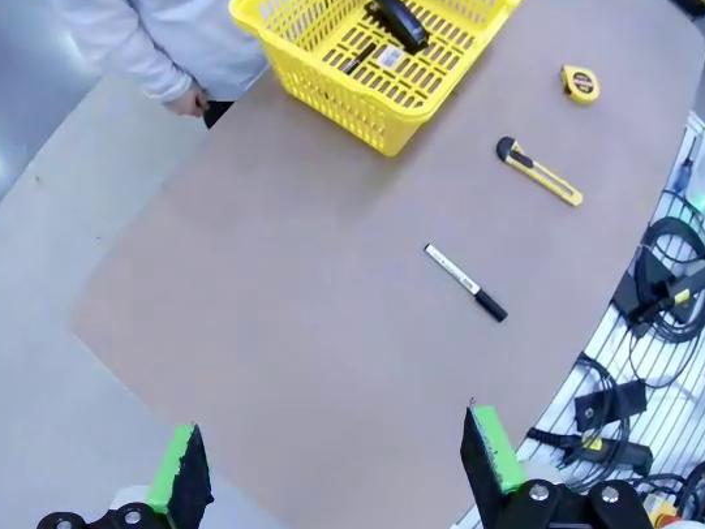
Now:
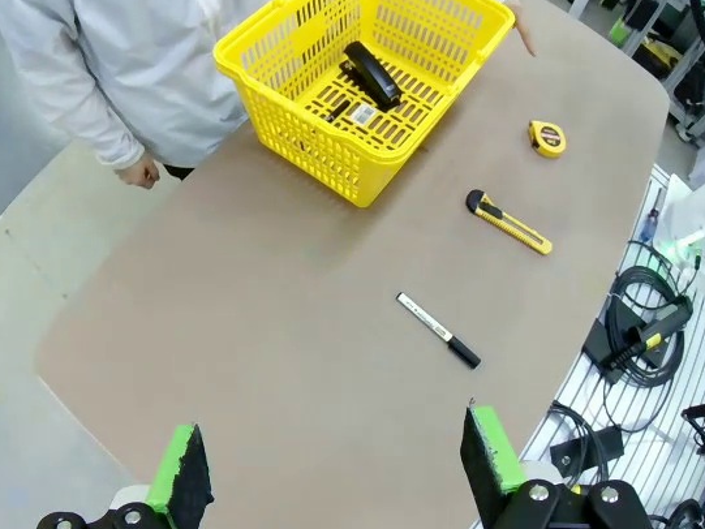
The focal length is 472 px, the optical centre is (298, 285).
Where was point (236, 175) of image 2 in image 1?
[261, 124]
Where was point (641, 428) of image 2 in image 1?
[665, 384]
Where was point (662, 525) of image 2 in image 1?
[679, 484]
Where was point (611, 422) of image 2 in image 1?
[636, 377]
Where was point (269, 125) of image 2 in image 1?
[291, 75]
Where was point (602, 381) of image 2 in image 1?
[629, 333]
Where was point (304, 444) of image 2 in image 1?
[331, 394]
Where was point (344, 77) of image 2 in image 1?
[369, 18]
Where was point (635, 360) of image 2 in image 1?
[662, 314]
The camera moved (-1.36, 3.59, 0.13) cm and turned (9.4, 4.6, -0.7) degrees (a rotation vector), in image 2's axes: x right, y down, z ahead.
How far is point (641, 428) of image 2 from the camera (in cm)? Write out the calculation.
Match in image 1: (665, 384)
Lens distortion: too large to triangulate
Estimated depth ≈ 67.0 cm
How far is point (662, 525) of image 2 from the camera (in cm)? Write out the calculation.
Match in image 1: (679, 484)
Lens distortion: too large to triangulate
Estimated depth ≈ 59.3 cm
